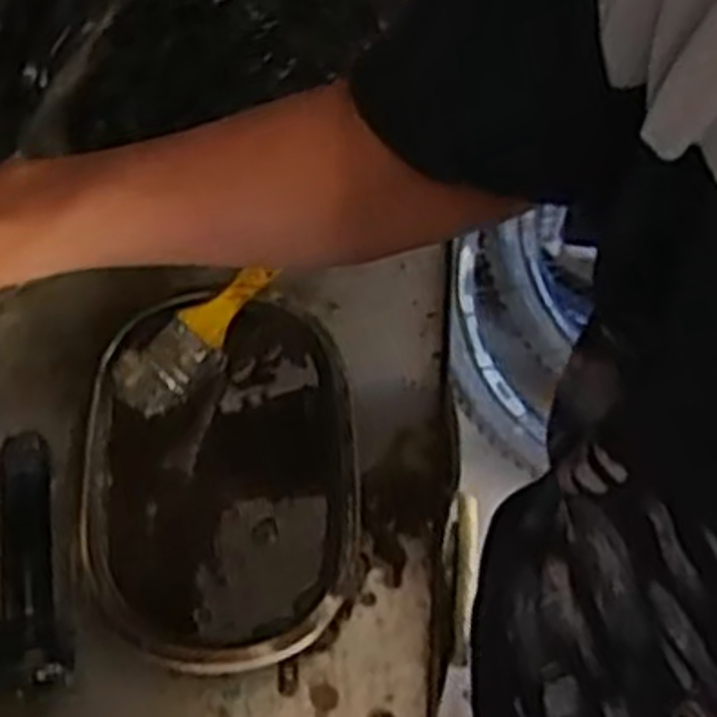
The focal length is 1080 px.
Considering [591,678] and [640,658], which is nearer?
[640,658]

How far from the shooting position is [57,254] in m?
0.480

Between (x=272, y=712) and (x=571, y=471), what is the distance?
216mm

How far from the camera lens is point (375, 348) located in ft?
2.231

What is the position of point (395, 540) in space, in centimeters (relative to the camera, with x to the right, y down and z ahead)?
(1.6, 9.6, 61.7)

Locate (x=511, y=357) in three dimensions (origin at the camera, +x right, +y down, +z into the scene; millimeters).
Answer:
(189, -7, 1466)

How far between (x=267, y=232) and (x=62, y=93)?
0.338 m

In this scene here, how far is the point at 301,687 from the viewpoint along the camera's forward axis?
1.926 feet

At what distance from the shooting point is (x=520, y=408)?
1.462m

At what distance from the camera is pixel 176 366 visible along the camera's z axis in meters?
0.640

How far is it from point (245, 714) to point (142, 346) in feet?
0.677

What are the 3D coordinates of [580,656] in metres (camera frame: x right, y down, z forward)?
(0.098, 0.135, 0.556)

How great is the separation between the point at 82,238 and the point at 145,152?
49 millimetres

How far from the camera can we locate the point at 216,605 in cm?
59.1

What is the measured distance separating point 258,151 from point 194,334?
0.184 metres

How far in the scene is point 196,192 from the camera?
484 millimetres

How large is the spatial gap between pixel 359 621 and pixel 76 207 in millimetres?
267

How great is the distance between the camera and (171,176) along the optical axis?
1.578ft

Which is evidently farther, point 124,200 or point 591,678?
point 591,678

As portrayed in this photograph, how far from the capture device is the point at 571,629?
0.563 metres
